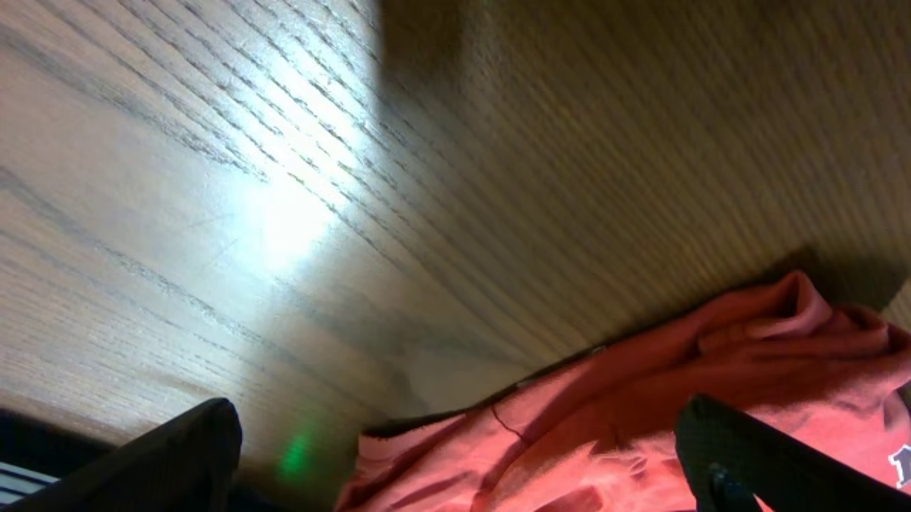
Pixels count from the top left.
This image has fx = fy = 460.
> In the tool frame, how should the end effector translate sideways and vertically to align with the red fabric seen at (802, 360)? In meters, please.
Right 0.127 meters / down 0.036 meters
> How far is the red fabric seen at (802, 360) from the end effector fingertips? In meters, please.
Approximately 0.147 meters
